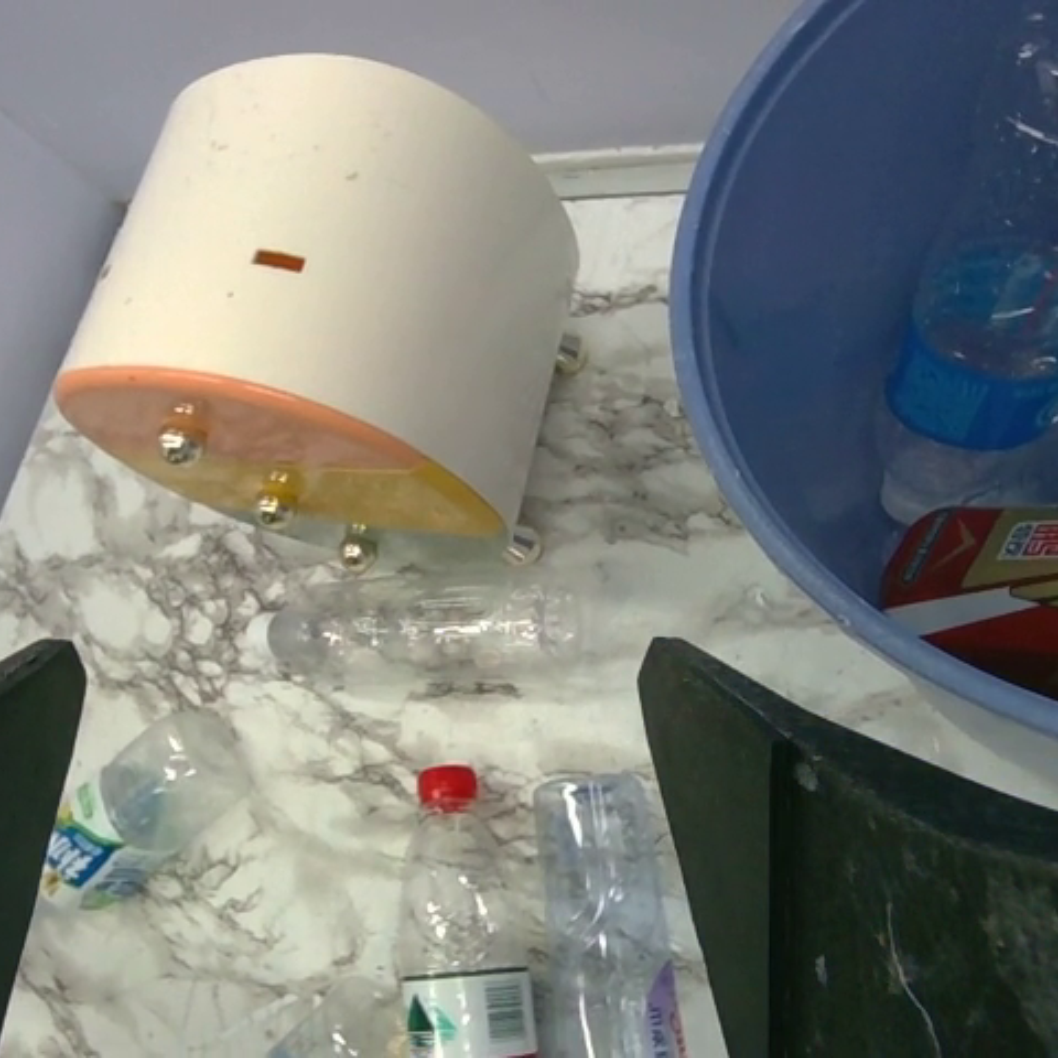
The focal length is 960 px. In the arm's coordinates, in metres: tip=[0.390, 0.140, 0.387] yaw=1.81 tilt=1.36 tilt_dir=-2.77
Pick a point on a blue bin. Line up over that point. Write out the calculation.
Blue bin: pixel (829, 170)
Where the gripper would land: (801, 868)
Gap right in the picture ~ 0.082 m
Gap up in the picture ~ 0.172 m
Picture right, in the arm's axes = (cos(yaw), sin(yaw)) = (cos(1.81), sin(1.81)) = (-0.237, 0.972)
Picture up, in the arm's axes = (-sin(yaw), cos(yaw)) = (-0.972, -0.237)
Move = gap right * picture right + gap up * picture up = 0.082 * (-0.237, 0.972) + 0.172 * (-0.972, -0.237) = (-0.187, 0.039) m
New position = tip + move = (0.390, 0.140) + (-0.187, 0.039) = (0.203, 0.179) m
Distance to move = sqrt((-0.187)**2 + 0.039**2) = 0.191 m
Lined up already (within 0.02 m)? 0.191 >= 0.02, so no
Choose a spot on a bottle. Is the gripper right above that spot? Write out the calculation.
Bottle: pixel (466, 1001)
Where the gripper would land: (801, 868)
Gap right in the picture ~ -0.147 m
Gap up in the picture ~ -0.054 m
Picture right, in the arm's axes = (cos(yaw), sin(yaw)) = (cos(1.81), sin(1.81)) = (-0.237, 0.972)
Picture up, in the arm's axes = (-sin(yaw), cos(yaw)) = (-0.972, -0.237)
Move = gap right * picture right + gap up * picture up = -0.147 * (-0.237, 0.972) + (-0.054) * (-0.972, -0.237) = (0.087, -0.130) m
New position = tip + move = (0.390, 0.140) + (0.087, -0.130) = (0.477, 0.010) m
Distance to move = sqrt(0.087**2 + (-0.130)**2) = 0.156 m
Lined up (within 0.02 m)? 0.156 >= 0.02, so no
